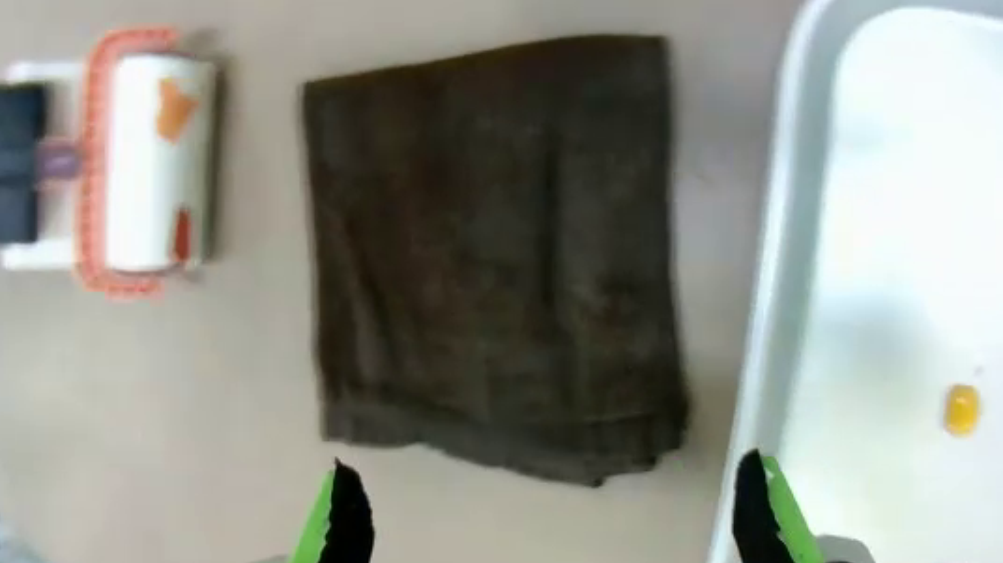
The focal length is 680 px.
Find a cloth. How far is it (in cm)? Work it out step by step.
Pixel: (496, 328)
Edge pixels: (483, 53), (505, 466)
Size in pixels = √((505 - 483)² + (466 - 53)²) = 414 px
True size ≈ 16.6 cm
Distance = focal length × true size / size in pixels = 680 × 16.6 / 414 = 27.3 cm
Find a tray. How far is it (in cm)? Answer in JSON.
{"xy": [945, 195], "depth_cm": 19.9}
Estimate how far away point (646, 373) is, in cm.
24.4
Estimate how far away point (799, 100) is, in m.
0.196
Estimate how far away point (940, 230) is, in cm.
20.1
